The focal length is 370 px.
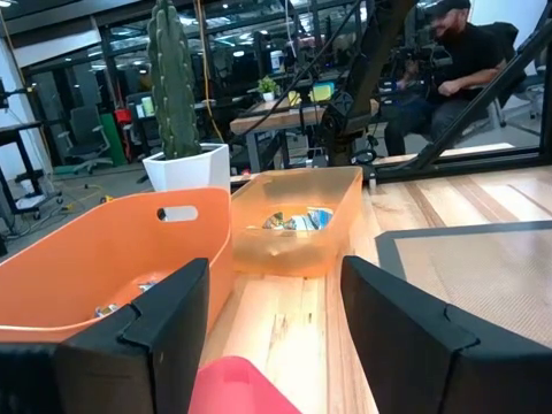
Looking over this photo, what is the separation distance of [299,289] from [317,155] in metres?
0.41

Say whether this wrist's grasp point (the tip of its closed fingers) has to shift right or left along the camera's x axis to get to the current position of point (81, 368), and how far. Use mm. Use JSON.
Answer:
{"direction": "left", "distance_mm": 21}

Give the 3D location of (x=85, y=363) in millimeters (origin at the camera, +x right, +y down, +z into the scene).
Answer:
(-20, 17, 38)

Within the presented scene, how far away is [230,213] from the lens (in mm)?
424

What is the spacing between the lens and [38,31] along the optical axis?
4.27m

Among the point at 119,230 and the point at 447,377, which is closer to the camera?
the point at 447,377

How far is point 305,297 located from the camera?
1.359 feet

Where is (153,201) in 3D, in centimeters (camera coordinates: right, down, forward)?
(-16.4, -0.7, 48.5)

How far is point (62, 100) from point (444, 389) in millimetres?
5411

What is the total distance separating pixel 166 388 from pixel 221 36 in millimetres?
4491

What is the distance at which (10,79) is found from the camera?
4.23 metres

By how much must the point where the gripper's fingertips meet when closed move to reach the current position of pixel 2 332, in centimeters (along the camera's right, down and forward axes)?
(-18.0, 6.3, 11.8)

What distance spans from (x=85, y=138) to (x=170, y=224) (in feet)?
15.61

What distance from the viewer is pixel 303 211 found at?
66.0 centimetres

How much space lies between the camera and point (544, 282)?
1.263 ft

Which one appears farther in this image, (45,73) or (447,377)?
(45,73)

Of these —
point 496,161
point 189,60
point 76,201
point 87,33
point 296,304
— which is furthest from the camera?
point 87,33

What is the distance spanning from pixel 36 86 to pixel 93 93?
2.372 feet

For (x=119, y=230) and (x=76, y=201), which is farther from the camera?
(x=76, y=201)

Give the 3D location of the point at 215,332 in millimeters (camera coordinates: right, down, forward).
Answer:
(-62, 129, 375)

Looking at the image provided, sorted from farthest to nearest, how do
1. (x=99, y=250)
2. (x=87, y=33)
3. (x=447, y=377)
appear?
(x=87, y=33) → (x=99, y=250) → (x=447, y=377)

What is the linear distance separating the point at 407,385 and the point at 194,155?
563 mm

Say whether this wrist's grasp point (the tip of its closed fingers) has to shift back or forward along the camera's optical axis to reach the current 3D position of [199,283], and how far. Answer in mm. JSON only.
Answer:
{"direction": "back", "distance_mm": 22}

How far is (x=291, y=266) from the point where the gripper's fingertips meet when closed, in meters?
0.35

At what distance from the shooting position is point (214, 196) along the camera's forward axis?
455 mm

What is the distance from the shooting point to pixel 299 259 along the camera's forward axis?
447mm

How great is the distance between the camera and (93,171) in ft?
15.89
